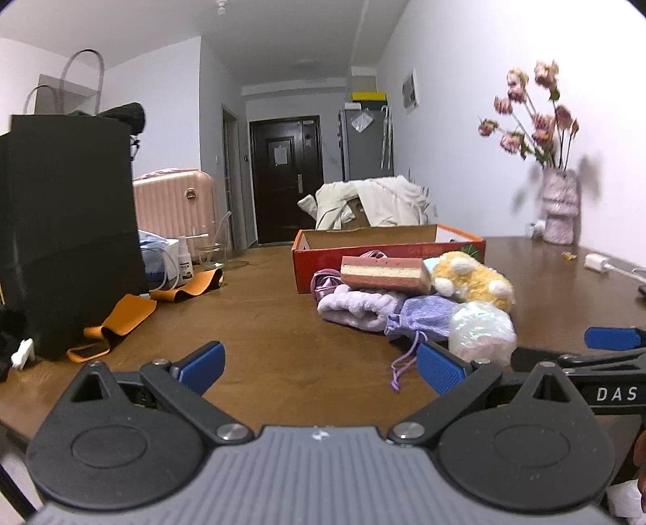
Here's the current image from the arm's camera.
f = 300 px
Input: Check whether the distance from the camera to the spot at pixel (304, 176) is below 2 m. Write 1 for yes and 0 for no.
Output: 0
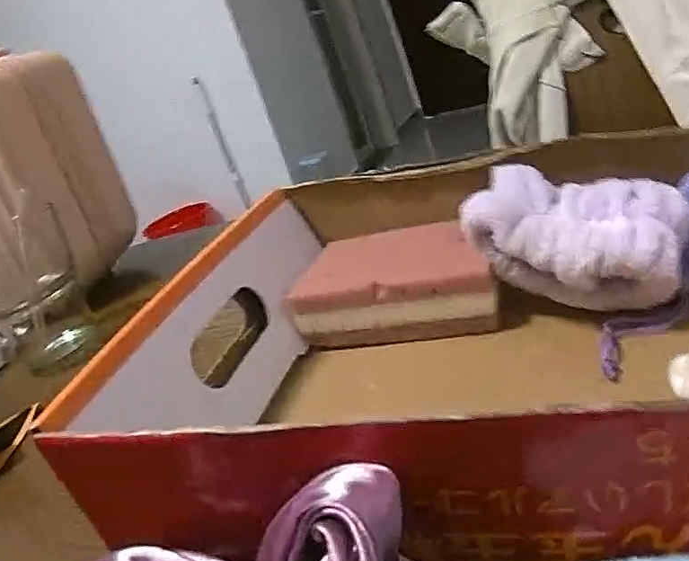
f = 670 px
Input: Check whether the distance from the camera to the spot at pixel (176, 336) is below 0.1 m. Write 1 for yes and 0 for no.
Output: 0
